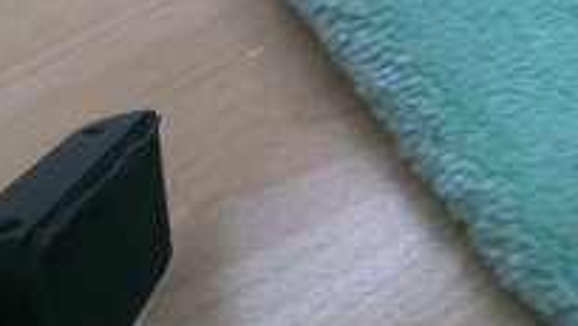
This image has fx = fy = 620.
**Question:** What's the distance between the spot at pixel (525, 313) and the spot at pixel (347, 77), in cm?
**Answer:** 6

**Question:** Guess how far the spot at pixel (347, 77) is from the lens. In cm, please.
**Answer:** 13

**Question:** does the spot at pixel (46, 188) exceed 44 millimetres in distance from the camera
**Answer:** yes

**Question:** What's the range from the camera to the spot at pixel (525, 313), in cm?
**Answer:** 10

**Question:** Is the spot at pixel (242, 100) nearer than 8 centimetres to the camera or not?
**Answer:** no

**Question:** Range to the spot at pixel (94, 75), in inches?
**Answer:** 5

